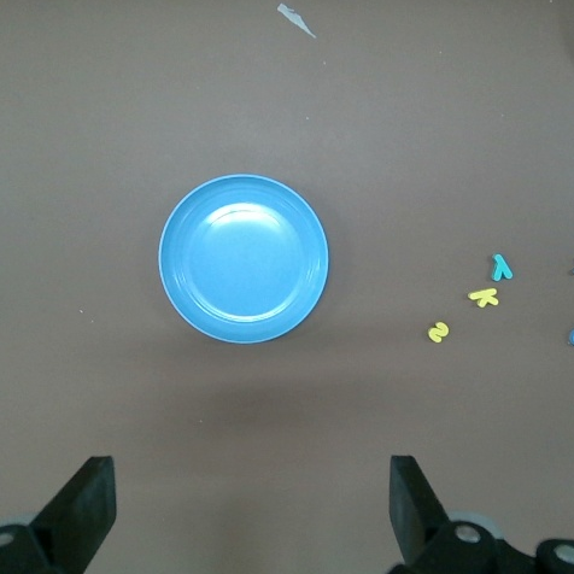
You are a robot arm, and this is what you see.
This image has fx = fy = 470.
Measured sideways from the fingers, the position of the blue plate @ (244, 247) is 3.7cm to the left.
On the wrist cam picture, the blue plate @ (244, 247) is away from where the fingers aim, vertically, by 7.8cm up.
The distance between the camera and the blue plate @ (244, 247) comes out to 56.0cm.
